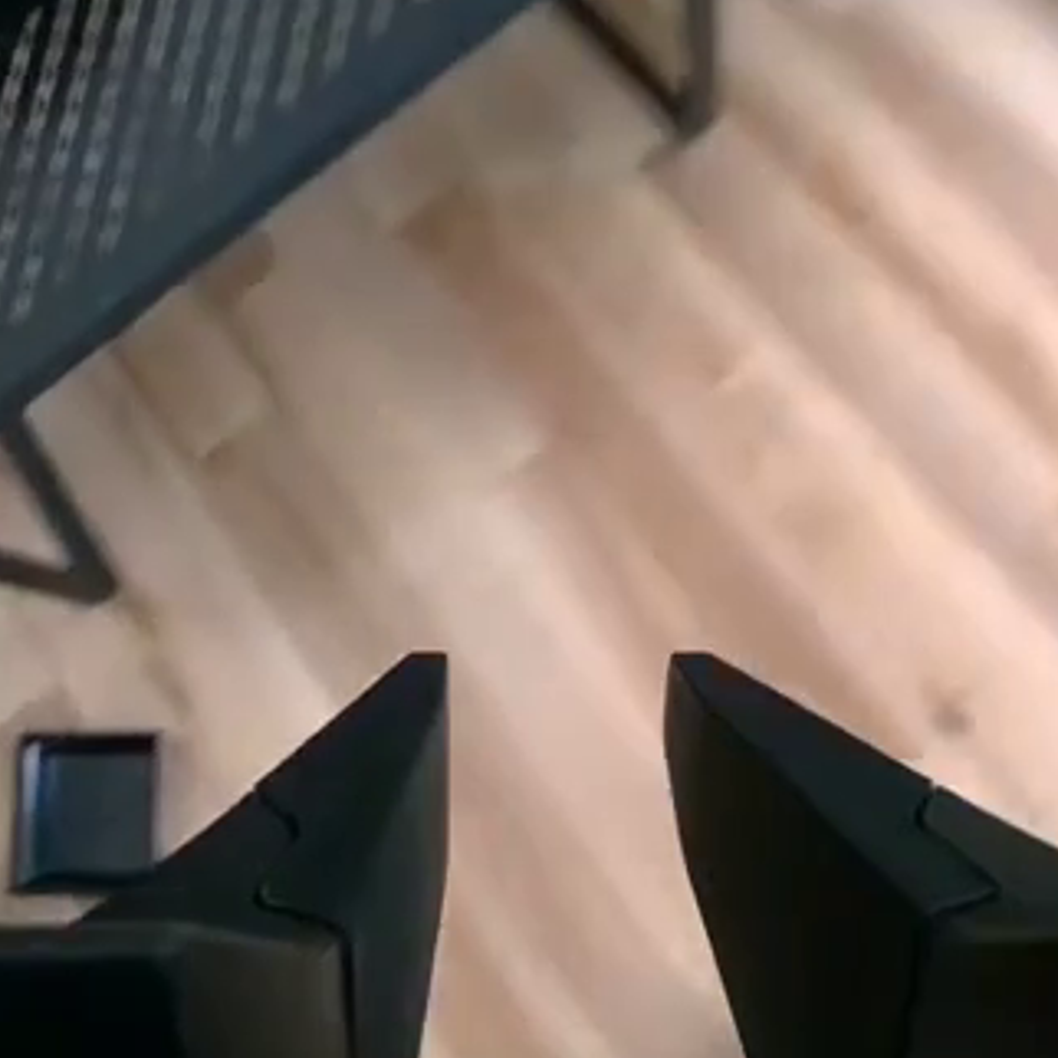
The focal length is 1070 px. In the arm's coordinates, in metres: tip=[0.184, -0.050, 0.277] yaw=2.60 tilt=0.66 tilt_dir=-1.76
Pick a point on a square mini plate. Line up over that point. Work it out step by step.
Square mini plate: at (90, 773)
Where the gripper would land: (707, 759)
Error right in the image ≈ -0.239 m
Error up in the image ≈ -0.007 m
Image right, in the arm's axes = (cos(yaw), sin(yaw)) = (cos(2.60), sin(2.60)) = (-0.857, 0.516)
Image up, in the arm's axes = (-sin(yaw), cos(yaw)) = (-0.516, -0.857)
Move = error right × image right + error up × image up = -0.239 × (-0.857, 0.516) + (-0.007) × (-0.516, -0.857) = (0.208, -0.117) m
New position = tip + move = (0.184, -0.050) + (0.208, -0.117) = (0.392, -0.167) m
Distance to move = √(0.208² + (-0.117)²) = 0.239 m
Lined up before the move (within 0.02 m)? 0.239 ≥ 0.02, so no
